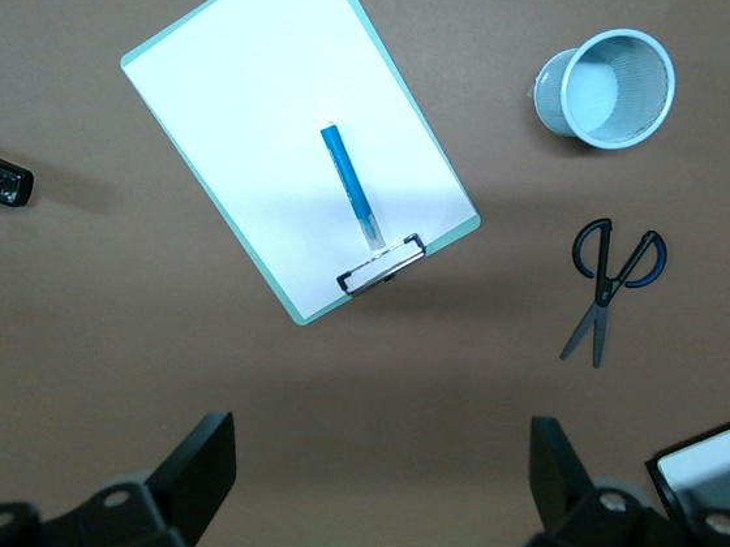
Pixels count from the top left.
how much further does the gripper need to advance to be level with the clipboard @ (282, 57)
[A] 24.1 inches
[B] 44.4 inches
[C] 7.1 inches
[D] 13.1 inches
D
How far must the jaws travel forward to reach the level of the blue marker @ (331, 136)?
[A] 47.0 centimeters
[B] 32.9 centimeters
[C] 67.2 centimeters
B
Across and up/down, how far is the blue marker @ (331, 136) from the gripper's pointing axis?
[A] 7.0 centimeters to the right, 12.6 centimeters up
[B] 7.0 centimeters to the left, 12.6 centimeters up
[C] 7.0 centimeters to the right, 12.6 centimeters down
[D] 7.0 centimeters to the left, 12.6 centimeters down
B
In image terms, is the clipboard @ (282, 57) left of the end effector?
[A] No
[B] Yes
B
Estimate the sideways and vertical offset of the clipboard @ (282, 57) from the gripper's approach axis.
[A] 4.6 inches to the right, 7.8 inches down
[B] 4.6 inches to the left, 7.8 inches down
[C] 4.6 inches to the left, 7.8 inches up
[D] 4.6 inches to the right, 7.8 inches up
C
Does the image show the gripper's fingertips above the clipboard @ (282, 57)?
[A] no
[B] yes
A
